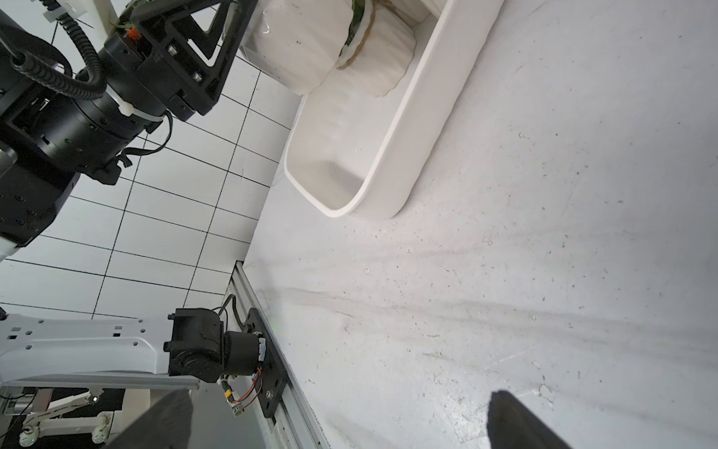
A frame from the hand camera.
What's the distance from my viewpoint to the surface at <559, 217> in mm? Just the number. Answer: 225
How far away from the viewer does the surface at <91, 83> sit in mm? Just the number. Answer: 219
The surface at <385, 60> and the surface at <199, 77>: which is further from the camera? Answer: surface at <385, 60>
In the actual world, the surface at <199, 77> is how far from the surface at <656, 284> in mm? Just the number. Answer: 308
